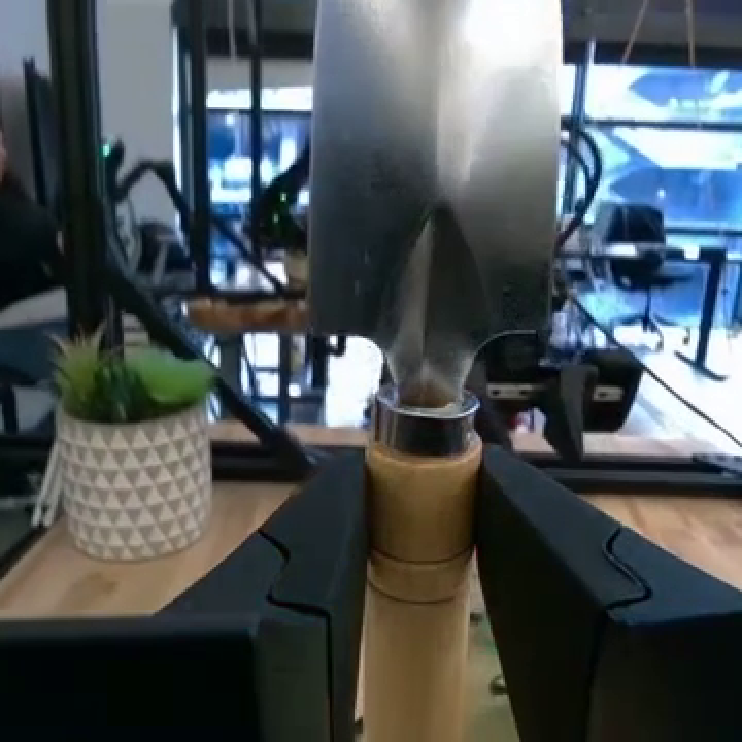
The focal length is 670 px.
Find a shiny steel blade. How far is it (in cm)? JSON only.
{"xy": [433, 227], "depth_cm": 8.4}
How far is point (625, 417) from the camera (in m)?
0.498
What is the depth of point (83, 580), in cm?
54.3
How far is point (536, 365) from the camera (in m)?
0.473
